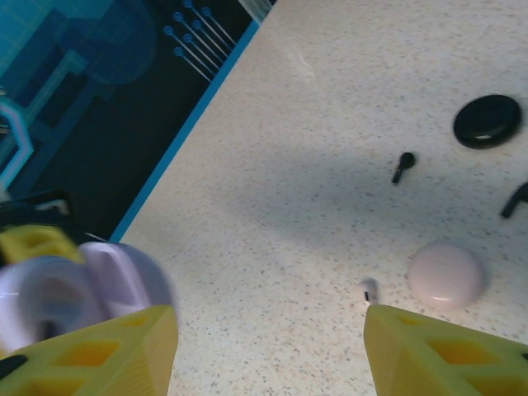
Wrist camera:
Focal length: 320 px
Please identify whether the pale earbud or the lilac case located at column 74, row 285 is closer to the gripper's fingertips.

lilac case

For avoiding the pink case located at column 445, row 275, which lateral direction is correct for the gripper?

left

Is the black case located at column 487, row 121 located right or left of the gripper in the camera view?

right

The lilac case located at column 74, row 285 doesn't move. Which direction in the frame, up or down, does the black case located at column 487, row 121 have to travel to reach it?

down

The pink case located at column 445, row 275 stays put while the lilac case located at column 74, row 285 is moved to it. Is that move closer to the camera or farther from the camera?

farther

